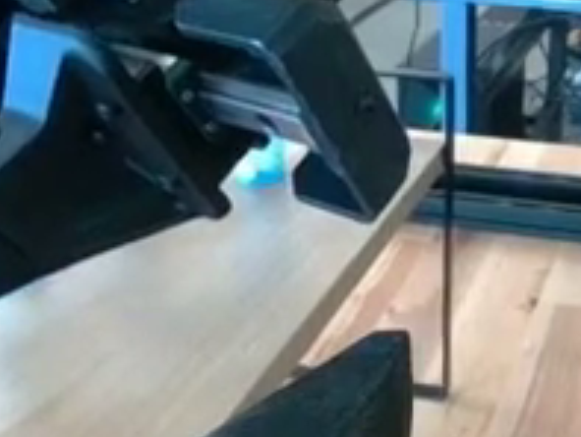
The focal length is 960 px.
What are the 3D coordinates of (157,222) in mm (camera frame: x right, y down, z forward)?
(-31, 1, 259)

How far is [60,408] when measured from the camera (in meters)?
0.29

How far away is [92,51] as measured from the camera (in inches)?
9.09

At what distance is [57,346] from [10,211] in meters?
0.09

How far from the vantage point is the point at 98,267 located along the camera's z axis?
36.2 centimetres

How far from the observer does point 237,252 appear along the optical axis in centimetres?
36.5

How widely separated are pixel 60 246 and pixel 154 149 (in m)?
0.03

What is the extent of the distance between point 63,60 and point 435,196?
1.621ft

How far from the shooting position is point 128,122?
238mm

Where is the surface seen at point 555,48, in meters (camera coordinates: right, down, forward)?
(0.762, -0.496, 2.694)

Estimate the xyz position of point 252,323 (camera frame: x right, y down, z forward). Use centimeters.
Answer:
(-1.0, 3.3, 31.8)

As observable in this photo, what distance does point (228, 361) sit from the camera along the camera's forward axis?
300mm

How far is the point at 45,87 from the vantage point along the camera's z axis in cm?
23.6

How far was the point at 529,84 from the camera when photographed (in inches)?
109.44

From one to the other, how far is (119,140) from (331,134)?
0.179 feet

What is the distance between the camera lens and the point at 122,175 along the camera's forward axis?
0.25 meters
